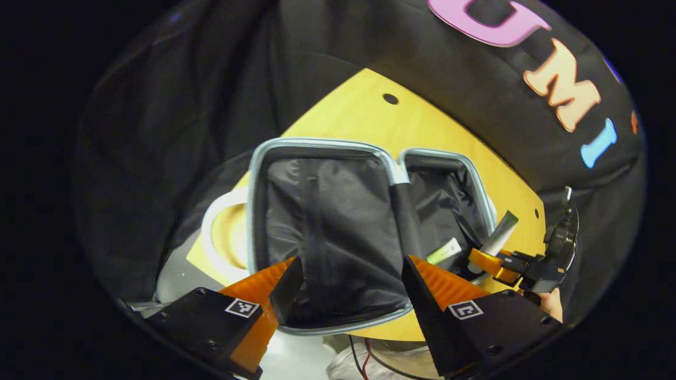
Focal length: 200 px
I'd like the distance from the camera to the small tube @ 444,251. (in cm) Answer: 32.0 cm
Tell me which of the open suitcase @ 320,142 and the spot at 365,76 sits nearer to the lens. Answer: The open suitcase @ 320,142
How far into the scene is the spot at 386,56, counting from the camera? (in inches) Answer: 18.5 in
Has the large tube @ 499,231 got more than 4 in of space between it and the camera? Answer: Yes
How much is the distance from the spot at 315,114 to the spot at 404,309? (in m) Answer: 0.446 m
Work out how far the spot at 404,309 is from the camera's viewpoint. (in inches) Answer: 8.4 in
